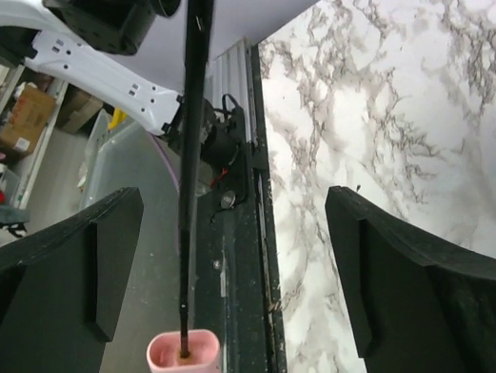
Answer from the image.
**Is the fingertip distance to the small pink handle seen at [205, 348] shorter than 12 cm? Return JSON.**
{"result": false}

